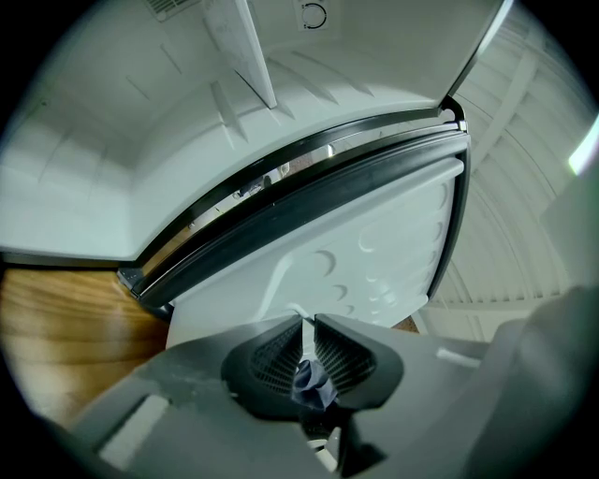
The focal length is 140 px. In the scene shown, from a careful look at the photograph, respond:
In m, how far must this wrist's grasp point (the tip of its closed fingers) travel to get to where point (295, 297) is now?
0.057

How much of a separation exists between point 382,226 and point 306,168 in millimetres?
98

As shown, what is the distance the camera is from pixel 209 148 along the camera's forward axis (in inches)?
3.57

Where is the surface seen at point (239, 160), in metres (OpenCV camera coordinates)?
(-0.050, -0.063, 0.091)

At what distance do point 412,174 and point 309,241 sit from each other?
10.6 centimetres

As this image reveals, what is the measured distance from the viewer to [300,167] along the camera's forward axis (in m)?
0.092

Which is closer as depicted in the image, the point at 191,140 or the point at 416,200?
the point at 191,140

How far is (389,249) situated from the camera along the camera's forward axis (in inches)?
6.23

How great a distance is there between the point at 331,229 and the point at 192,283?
12.8 cm

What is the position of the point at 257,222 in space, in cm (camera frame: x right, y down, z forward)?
(-3.2, -1.5, 9.3)

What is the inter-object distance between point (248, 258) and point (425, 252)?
252 mm

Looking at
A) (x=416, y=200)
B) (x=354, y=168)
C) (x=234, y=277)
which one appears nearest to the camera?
(x=354, y=168)

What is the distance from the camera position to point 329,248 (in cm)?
13.3

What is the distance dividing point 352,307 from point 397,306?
0.494 feet

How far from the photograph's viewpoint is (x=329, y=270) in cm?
15.0

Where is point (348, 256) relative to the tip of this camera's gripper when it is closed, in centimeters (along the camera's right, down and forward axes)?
(3.8, -3.9, 3.6)

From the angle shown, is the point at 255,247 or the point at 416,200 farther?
the point at 416,200

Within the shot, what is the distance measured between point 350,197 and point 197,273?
0.136 metres

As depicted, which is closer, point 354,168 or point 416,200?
point 354,168

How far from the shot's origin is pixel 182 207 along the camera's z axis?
0.317 feet

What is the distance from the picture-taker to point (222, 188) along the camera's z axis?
103 mm

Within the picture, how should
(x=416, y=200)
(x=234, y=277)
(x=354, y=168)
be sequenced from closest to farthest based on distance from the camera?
(x=354, y=168) → (x=234, y=277) → (x=416, y=200)

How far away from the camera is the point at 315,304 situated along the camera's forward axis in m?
0.178

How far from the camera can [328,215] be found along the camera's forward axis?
0.331 ft

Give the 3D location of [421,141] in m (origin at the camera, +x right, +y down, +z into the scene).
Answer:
(0.102, -0.089, 0.086)

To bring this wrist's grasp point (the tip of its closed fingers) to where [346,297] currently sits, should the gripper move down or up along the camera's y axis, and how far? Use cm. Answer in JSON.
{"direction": "down", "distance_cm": 2.4}

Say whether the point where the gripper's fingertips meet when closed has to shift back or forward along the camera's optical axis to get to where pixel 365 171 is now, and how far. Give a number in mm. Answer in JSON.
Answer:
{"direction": "back", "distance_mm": 20}
